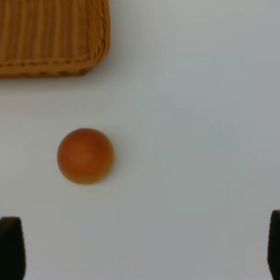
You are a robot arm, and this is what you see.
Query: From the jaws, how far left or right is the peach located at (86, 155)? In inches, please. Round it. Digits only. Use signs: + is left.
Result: 2
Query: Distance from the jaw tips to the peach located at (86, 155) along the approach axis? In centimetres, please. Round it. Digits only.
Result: 25
